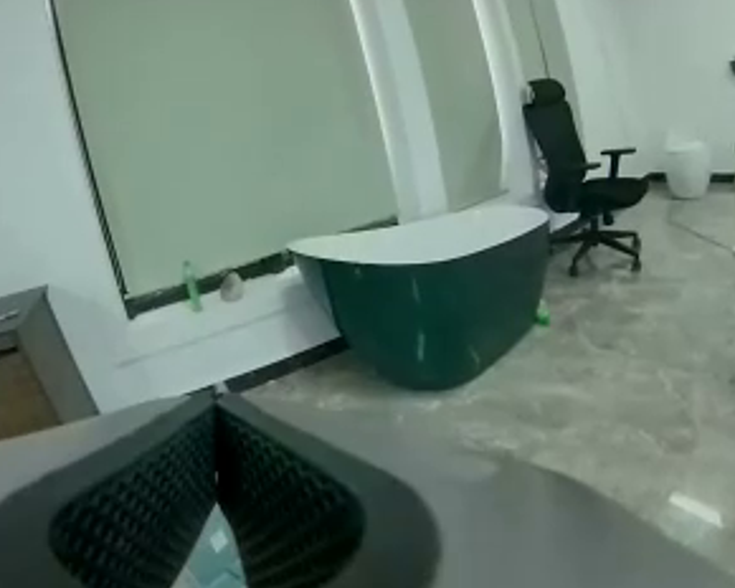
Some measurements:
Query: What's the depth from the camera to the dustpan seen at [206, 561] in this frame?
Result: Estimated at 92 cm.
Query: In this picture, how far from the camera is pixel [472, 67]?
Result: It's 242 cm away.
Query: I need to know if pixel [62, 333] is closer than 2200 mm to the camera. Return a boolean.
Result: True
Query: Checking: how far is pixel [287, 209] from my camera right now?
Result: 191 cm, roughly.
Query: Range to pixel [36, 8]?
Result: Somewhere near 86 cm.
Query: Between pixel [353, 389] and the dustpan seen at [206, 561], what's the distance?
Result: Somewhere around 98 cm.
